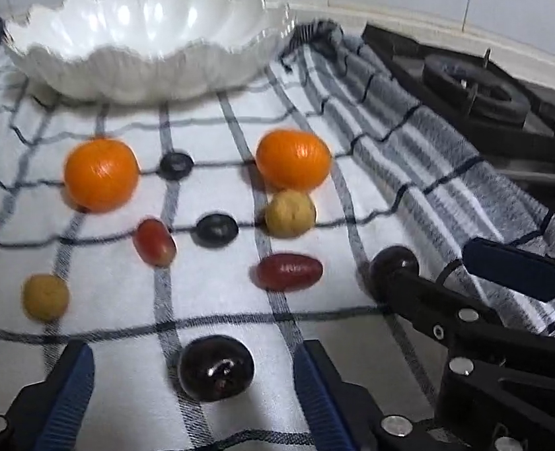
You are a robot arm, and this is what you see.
Depth to the surface at <487, 371>, please.
=> 91mm.
Say the depth of the surface at <239, 151>.
=> 286mm.
Which is further off, the surface at <353, 10> or the surface at <427, 124>?
=> The surface at <353, 10>.
What distance separates the surface at <442, 167> from the camera?
=> 275mm.
Say the depth of the surface at <498, 214>.
=> 249mm.
From the camera, how far is the surface at <15, 155>?
=> 251mm.
Say how far the surface at <498, 214> is from the surface at <353, 10>.
=> 423mm.
